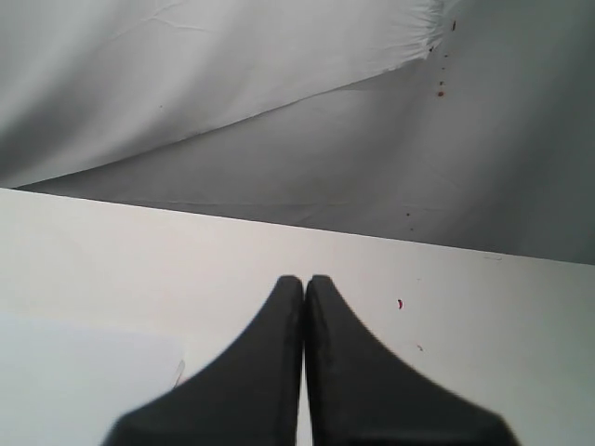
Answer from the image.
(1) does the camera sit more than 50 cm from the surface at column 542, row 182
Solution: yes
